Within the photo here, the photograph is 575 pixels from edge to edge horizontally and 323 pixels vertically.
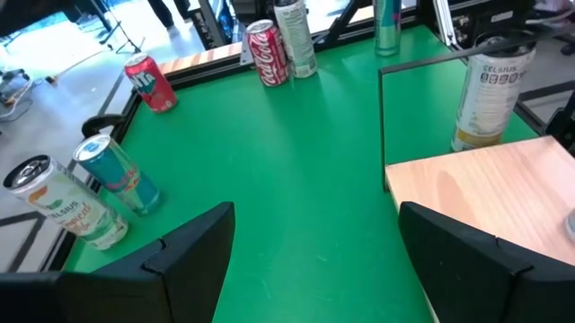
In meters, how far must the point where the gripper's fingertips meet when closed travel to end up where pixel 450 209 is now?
0.25

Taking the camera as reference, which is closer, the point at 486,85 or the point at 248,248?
the point at 486,85

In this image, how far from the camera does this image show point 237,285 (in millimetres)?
348

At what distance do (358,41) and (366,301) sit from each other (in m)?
0.58

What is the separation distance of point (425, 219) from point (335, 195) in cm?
31.9

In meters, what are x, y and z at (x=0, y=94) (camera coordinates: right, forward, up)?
(-3.352, 3.338, 0.813)

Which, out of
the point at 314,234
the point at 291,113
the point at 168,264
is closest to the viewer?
the point at 168,264

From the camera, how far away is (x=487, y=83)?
310 mm

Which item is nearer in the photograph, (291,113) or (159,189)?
(159,189)

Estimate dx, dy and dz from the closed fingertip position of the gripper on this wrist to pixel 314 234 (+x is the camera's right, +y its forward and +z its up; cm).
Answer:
(2.2, 26.3, -7.0)

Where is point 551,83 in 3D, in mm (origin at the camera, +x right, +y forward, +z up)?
(1428, 1575, 443)

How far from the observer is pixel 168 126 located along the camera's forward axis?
628mm

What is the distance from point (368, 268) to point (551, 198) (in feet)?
0.64

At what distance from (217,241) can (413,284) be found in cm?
28.4

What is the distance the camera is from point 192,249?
0.235 feet

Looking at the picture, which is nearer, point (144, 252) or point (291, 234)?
point (144, 252)

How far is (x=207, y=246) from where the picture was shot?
80mm

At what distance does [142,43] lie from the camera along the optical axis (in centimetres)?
356.3

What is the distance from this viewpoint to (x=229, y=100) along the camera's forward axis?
2.110 feet

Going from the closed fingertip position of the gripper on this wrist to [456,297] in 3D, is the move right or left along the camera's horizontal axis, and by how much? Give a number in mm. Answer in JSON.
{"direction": "right", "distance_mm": 33}

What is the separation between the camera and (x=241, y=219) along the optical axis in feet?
1.36

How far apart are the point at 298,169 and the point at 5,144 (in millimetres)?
3497

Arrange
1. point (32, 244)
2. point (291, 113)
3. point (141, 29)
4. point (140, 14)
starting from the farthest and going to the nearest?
point (140, 14), point (141, 29), point (32, 244), point (291, 113)

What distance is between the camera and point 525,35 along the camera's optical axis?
0.913 ft

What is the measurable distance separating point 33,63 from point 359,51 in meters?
5.05

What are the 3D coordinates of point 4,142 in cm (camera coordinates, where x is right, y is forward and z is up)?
(-271.2, 273.1, 21.5)

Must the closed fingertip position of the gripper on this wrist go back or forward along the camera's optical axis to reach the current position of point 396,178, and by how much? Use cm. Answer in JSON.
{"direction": "forward", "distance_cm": 23.6}
